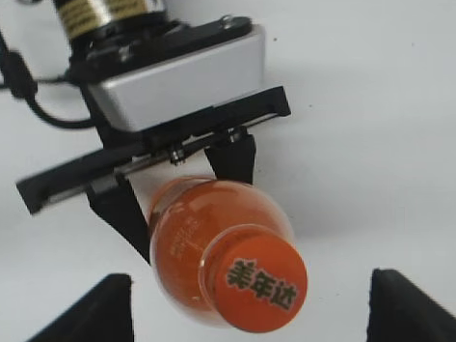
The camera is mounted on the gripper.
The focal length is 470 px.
To line the hand up with the bottle located at (226, 261), how far left or right, and how far up or down? 0.008 meters left / 0.002 meters up
Compute the depth of the bottle located at (226, 261) in camera coordinates. 0.138 meters
Along the approach direction, how far must the gripper still advance to reach the orange cap located at (260, 279)? 0.018 meters
